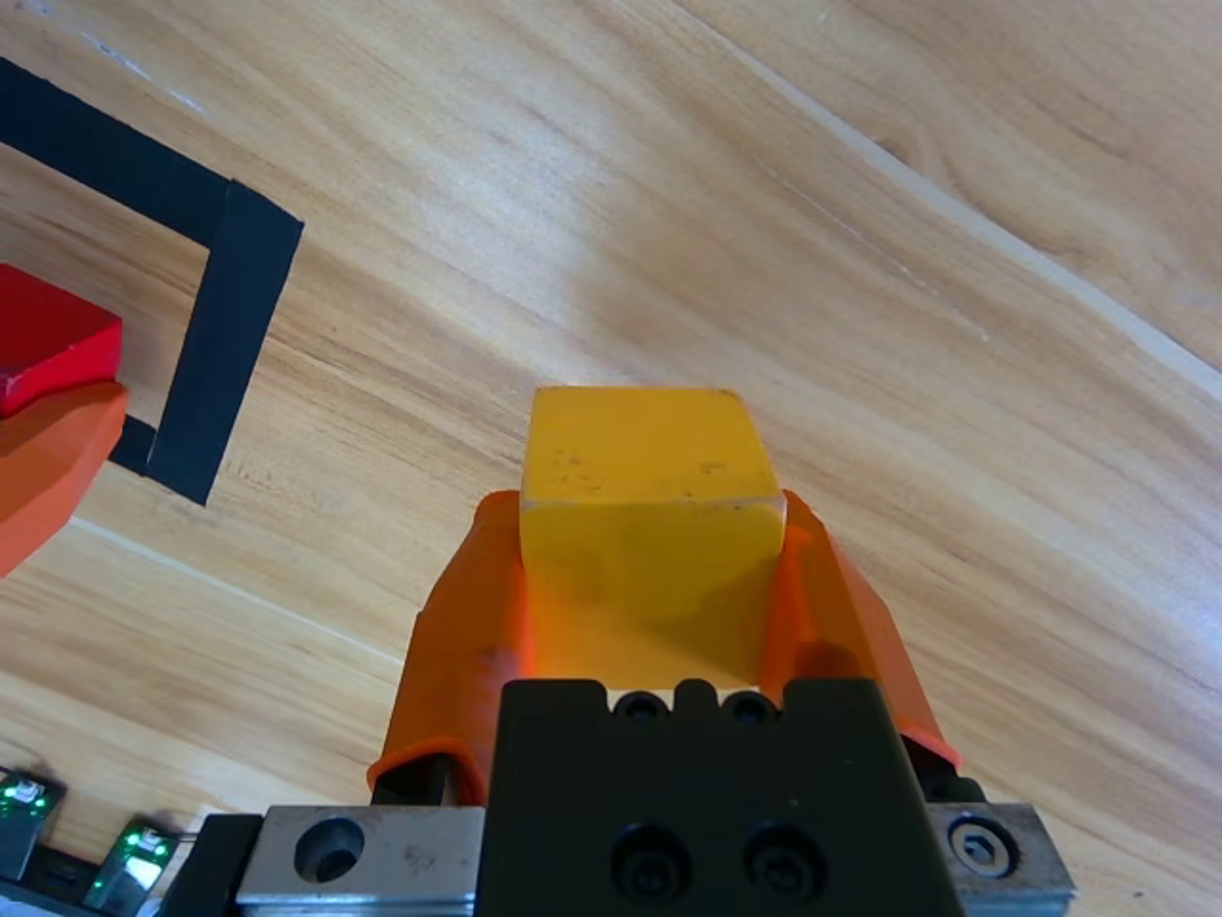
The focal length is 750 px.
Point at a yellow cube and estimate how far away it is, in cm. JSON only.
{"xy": [652, 491], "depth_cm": 11.5}
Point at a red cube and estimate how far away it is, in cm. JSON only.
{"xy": [62, 342], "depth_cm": 17.8}
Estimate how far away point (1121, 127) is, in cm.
16.8
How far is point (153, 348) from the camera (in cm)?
21.1
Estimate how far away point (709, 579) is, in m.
0.12
